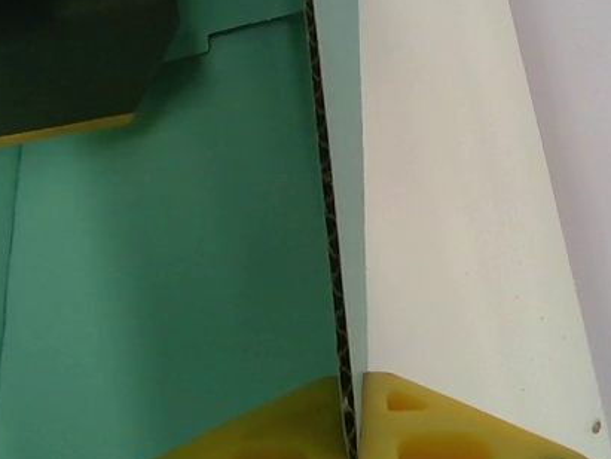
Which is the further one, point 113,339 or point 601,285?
point 601,285

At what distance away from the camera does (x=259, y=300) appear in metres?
0.128

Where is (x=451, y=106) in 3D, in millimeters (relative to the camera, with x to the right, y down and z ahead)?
(82, -69, 317)

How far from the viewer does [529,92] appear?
385 mm

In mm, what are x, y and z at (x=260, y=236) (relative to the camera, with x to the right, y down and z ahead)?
(-9, 1, 127)

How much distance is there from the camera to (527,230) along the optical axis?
0.364 meters

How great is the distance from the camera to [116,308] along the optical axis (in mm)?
144

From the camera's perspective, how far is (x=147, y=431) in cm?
14.2

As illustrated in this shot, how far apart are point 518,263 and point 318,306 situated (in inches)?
10.32

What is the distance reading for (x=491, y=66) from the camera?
1.167ft

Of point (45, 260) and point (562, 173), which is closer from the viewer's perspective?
point (45, 260)

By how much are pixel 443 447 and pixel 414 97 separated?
0.797 feet

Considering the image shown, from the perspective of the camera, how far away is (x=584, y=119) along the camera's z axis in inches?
13.53

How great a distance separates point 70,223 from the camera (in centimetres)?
15.1

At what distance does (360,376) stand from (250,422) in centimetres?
1.6

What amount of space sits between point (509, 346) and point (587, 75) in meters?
0.169

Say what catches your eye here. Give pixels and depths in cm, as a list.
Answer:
- paper box [156, 302]: 13.9 cm

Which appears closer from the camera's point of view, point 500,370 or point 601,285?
point 500,370
